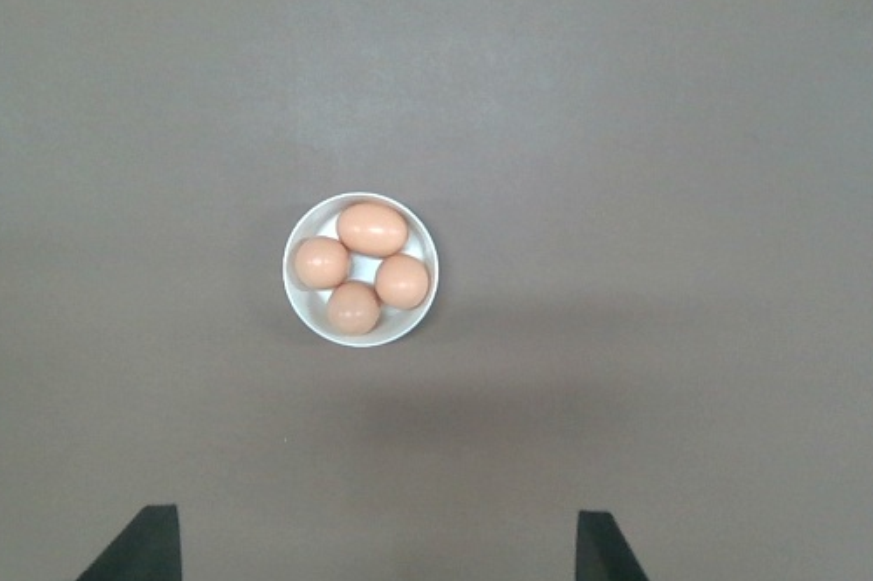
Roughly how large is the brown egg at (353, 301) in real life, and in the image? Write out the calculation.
True size ≈ 4.1 cm
Edges: (353, 281), (353, 334)
Apparent size = 334 - 281 = 53 px
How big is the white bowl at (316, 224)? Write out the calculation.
True size ≈ 12.0 cm
Edges: (360, 192), (360, 346)
Apparent size = 346 - 192 = 154 px
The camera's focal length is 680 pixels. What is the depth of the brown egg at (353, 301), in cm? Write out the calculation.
Distance = focal length * true size / apparent size = 680 * 4.1 / 53 = 52.6 cm
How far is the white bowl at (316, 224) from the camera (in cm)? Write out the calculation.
Distance = focal length * true size / apparent size = 680 * 12.0 / 154 = 53.0 cm
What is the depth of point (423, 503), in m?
0.589
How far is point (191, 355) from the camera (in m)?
0.575
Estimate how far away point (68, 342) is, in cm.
57.5
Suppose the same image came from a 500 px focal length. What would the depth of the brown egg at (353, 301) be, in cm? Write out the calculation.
Distance = focal length * true size / apparent size = 500 * 4.1 / 53 = 38.7 cm
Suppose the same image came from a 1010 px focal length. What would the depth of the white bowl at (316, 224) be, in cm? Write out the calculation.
Distance = focal length * true size / apparent size = 1010 * 12.0 / 154 = 78.7 cm
